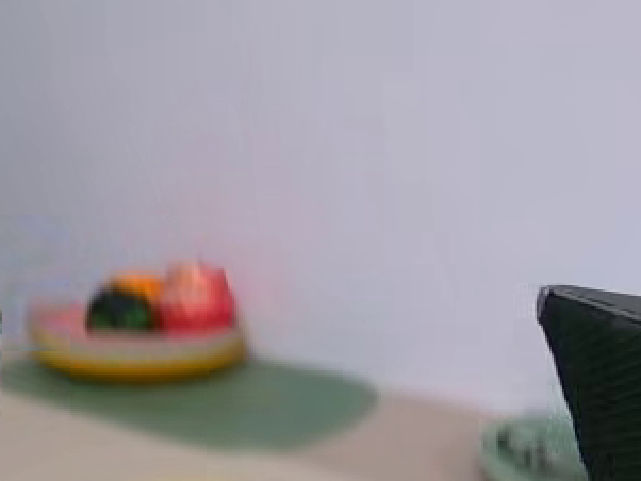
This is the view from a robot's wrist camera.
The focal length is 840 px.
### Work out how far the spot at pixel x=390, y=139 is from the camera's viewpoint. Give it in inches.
27.2 in

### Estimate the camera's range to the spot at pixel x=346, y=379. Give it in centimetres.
71.8 cm

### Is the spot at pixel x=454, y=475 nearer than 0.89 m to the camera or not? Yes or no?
Yes

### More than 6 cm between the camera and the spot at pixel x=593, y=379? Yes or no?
Yes

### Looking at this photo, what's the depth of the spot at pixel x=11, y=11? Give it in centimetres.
87.0 cm

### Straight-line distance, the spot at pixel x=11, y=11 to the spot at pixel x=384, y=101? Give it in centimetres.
43.2 cm

